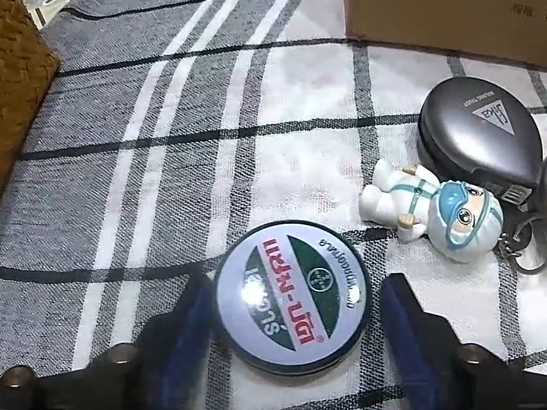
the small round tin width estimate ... 0.045 metres
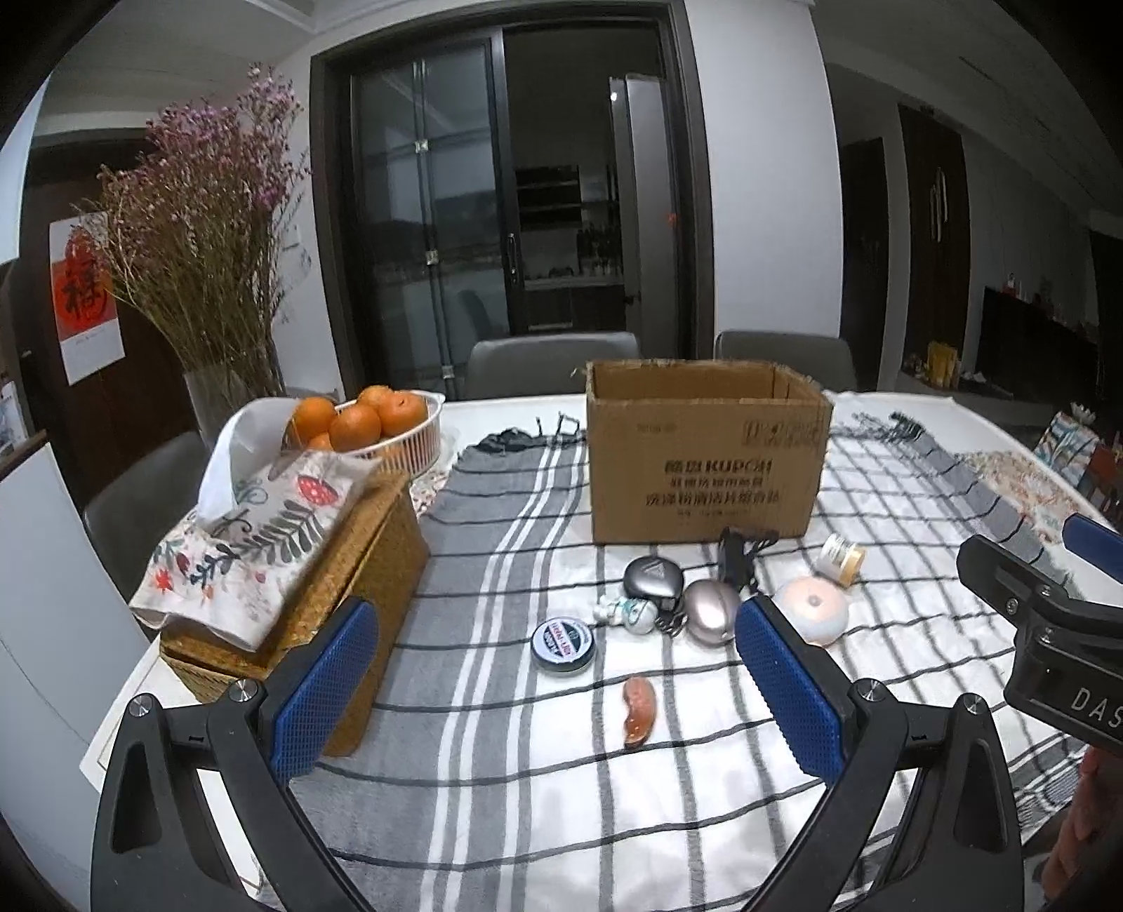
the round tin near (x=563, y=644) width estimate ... 0.047 metres
